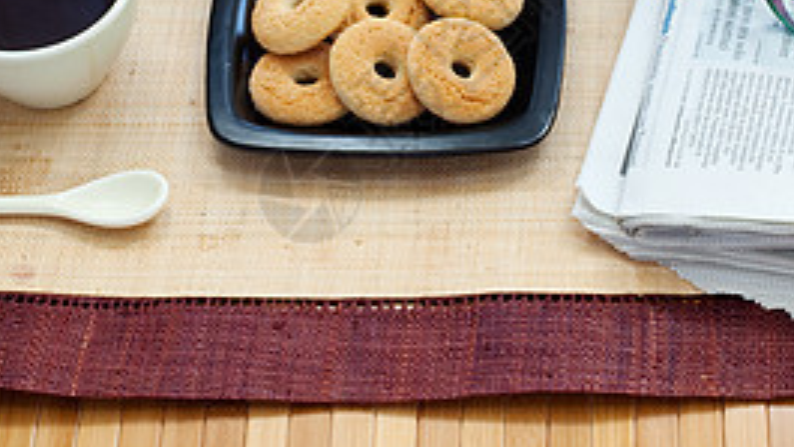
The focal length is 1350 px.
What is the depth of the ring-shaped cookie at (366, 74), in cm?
65.7
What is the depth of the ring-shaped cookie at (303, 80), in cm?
66.3
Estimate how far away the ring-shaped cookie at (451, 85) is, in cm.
65.5
